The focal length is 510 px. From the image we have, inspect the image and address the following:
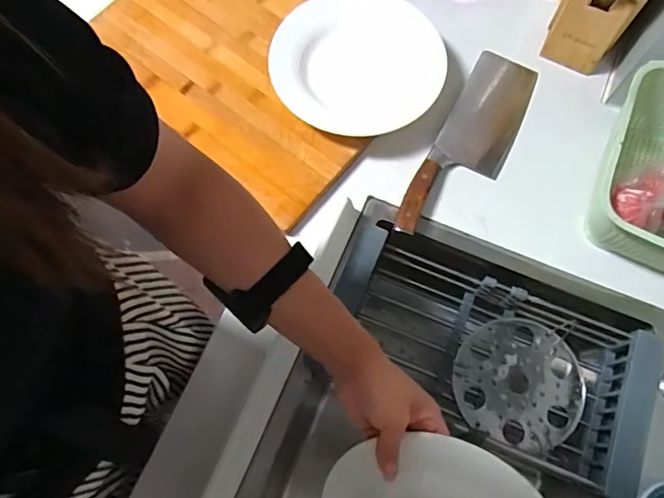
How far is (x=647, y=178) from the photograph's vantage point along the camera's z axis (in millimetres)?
544

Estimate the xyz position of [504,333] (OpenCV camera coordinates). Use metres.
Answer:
(0.227, 0.111, 0.664)

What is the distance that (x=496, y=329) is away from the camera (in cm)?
66.8

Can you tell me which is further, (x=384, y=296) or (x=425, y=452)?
(x=384, y=296)

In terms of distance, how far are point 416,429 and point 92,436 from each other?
10.14 inches

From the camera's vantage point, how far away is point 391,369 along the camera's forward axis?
0.42 meters

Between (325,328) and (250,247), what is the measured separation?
3.58 inches

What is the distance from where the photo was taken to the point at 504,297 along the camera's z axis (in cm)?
63.8

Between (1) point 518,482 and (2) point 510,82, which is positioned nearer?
(1) point 518,482

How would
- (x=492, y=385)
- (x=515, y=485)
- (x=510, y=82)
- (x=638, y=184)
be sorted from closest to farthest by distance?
(x=515, y=485) < (x=638, y=184) < (x=492, y=385) < (x=510, y=82)

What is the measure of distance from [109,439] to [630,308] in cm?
56.9

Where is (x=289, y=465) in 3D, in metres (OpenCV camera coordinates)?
(-0.070, 0.357, 0.850)

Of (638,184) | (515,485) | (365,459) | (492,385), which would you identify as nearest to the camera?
(515,485)

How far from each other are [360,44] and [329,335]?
0.46m

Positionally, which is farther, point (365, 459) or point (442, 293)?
point (442, 293)

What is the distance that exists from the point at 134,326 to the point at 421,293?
14.61 inches

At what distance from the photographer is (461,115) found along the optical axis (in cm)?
70.3

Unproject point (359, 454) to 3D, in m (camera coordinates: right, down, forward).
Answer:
(0.025, 0.183, 0.455)

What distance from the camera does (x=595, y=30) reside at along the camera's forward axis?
63.6cm

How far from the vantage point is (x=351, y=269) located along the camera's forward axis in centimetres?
63.6

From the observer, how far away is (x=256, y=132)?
667mm

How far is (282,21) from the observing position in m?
0.71

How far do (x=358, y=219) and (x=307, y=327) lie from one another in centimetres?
25.0
